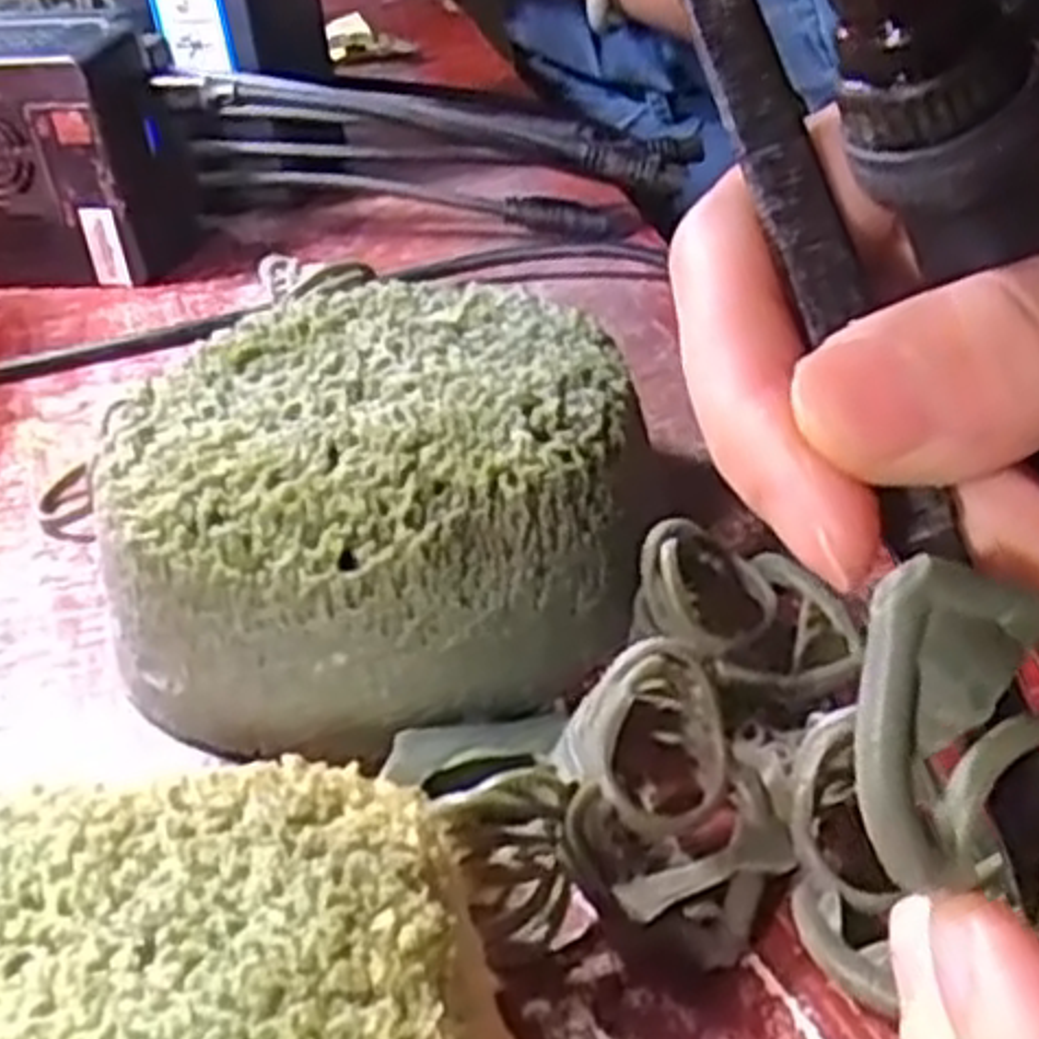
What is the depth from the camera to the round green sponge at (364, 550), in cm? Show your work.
Edge pixels: (93, 519), (629, 519)
True span across the line of sight ≈ 10.7 cm
Apparent span = 629 − 93 = 536 px
Focal length ≈ 1310 px
Depth = focal length × true span ÷ apparent span = 1310 × 10.7 ÷ 536 = 26.2 cm
